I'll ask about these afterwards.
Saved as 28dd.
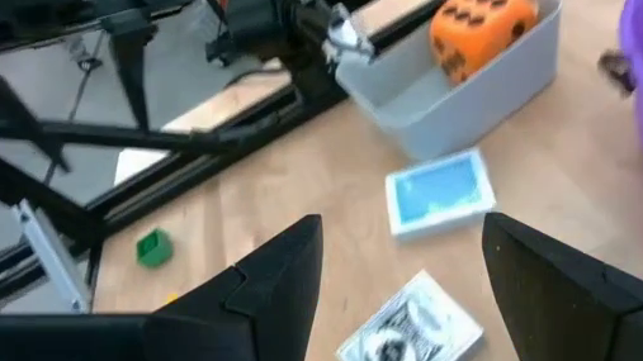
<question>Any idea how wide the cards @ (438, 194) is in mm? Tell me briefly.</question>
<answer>Approximately 92 millimeters.</answer>
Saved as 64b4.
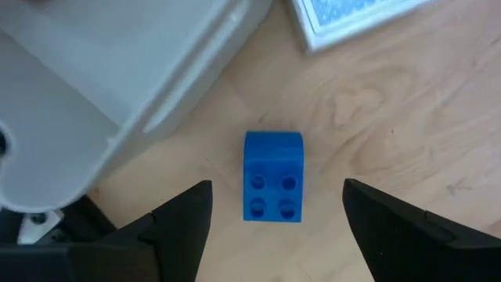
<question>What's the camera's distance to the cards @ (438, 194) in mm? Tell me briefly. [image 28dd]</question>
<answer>Maybe 360 millimeters.</answer>
